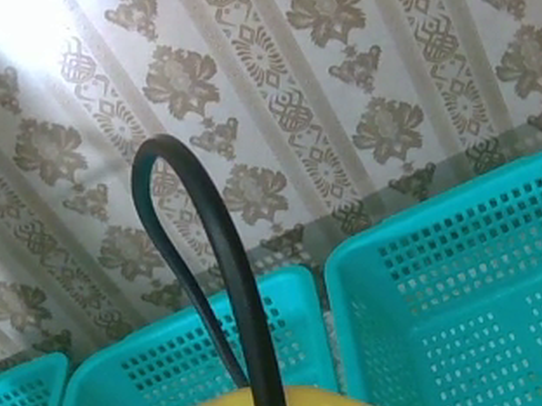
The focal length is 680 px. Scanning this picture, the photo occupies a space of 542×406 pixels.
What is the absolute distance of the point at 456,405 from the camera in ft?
1.857

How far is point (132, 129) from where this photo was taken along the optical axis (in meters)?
0.609

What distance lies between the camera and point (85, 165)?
628 millimetres

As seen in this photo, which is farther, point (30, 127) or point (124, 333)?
point (124, 333)

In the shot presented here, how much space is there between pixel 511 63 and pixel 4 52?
439 millimetres

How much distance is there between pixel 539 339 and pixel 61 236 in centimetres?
44.9

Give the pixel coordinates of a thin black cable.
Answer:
(245,301)

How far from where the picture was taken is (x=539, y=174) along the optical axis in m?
0.579

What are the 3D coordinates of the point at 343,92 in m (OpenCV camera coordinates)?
(0.064, -0.099, 0.601)

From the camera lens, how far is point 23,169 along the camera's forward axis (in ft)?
2.054

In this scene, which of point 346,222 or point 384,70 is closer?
point 384,70

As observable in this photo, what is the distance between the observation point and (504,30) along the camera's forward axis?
22.71 inches

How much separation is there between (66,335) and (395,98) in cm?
43.2

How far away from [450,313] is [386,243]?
9.2cm

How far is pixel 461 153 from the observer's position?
64.4cm

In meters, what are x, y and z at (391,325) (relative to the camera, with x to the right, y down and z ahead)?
(0.109, 0.110, 0.620)

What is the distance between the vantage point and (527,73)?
60.1cm

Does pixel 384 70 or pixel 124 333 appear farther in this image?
pixel 124 333
